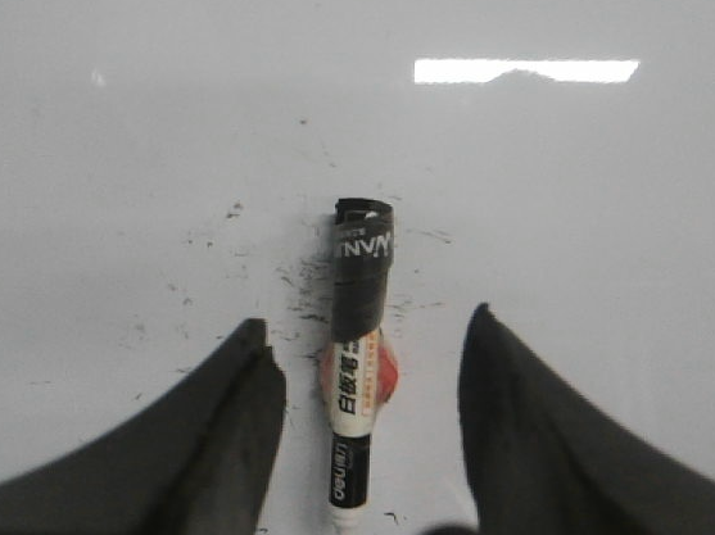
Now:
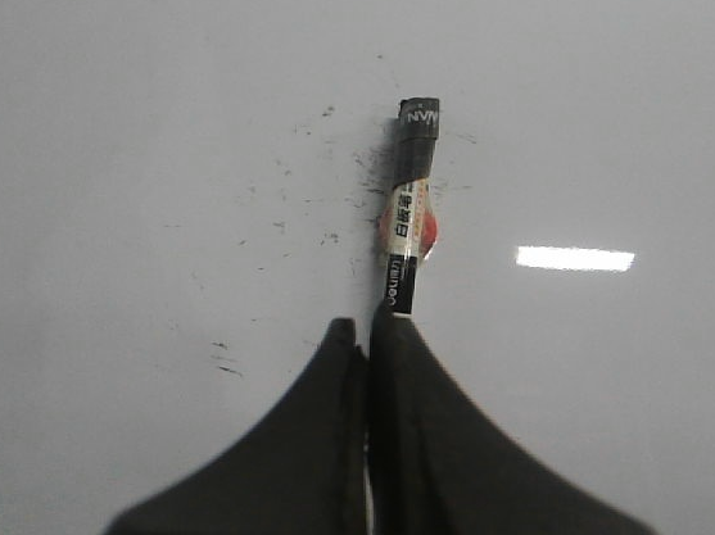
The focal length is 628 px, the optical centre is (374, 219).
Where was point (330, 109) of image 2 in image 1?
[237, 207]
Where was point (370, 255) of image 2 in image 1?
[312, 401]
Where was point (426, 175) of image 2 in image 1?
[377, 322]
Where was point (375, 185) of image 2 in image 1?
[311, 309]
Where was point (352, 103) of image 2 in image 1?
[269, 196]
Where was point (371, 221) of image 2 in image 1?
[310, 357]
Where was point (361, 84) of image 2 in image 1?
[279, 166]
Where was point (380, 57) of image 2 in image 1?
[305, 122]
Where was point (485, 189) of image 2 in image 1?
[463, 301]
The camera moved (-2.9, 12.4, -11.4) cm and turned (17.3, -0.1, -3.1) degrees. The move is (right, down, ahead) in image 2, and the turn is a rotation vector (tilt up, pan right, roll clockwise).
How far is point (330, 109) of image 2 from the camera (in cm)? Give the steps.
Match in image 1: (237, 207)
Lens distortion: small
Corrected for the turn = (237, 207) rotated by (-17.3, 0.1, 3.1) degrees = (228, 394)
Shift in y = 394 − 109 = 285 px
Pixels from centre = 394 − 219 = 175 px
Depth = (focal length × move down − pixels from centre × move ahead) ÷ shift = (628 × 12.4 − 175 × (-11.4)) ÷ 285 = (7787.2 − (-1995)) ÷ 285 = 9782.2 ÷ 285 = 34.3 cm
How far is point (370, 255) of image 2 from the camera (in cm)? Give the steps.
Match in image 1: (312, 401)
Lens distortion: small
Corrected for the turn = (312, 401) rotated by (-17.3, 0.1, 3.1) degrees = (287, 629)
Shift in y = 629 − 255 = 374 px
Pixels from centre = 629 − 219 = 410 px
Depth = (focal length × move down − pixels from centre × move ahead) ÷ shift = (628 × 12.4 − 410 × (-11.4)) ÷ 374 = (7787.2 − (-4674)) ÷ 374 = 12461.2 ÷ 374 = 33.3 cm
